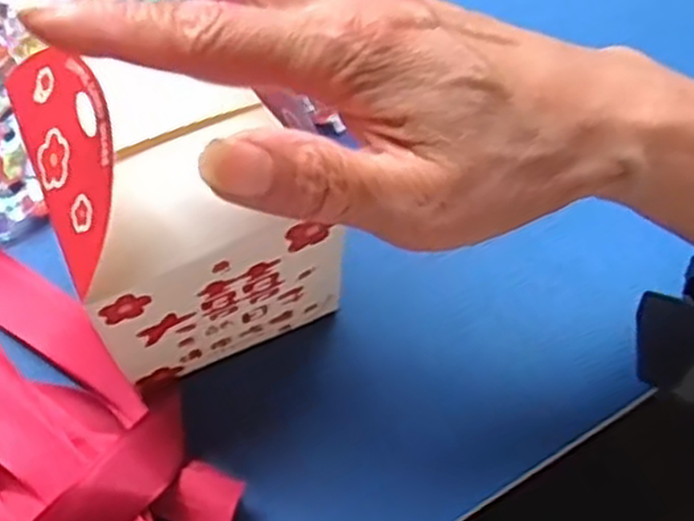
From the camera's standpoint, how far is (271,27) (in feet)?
0.674

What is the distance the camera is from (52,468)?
0.291m

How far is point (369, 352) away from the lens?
0.322 metres

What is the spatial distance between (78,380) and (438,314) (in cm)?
13.4

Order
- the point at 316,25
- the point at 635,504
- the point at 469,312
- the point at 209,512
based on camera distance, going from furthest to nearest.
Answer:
the point at 635,504 > the point at 469,312 > the point at 209,512 > the point at 316,25

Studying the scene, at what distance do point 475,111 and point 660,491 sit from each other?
52.2 cm

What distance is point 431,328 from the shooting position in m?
0.328

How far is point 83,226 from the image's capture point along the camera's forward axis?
0.745 feet

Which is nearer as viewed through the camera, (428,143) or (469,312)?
(428,143)

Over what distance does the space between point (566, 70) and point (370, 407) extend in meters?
0.144

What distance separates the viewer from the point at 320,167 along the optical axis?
7.74 inches

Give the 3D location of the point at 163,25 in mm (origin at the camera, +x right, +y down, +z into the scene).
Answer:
(-43, -55, 202)

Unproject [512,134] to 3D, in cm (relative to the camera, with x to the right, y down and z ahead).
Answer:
(4.0, -3.1, 21.1)

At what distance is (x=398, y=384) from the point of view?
12.53 inches

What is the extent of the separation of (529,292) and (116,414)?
15.7cm

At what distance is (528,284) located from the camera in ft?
1.091

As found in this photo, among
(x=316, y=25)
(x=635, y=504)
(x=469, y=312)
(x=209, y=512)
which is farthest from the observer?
(x=635, y=504)

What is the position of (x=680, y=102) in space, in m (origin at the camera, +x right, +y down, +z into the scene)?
(0.086, -0.041, 0.225)

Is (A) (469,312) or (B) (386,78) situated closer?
(B) (386,78)

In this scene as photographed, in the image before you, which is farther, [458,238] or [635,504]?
[635,504]

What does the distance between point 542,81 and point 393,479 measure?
15.1 cm

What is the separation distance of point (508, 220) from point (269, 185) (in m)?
0.062

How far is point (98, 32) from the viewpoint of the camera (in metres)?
0.199
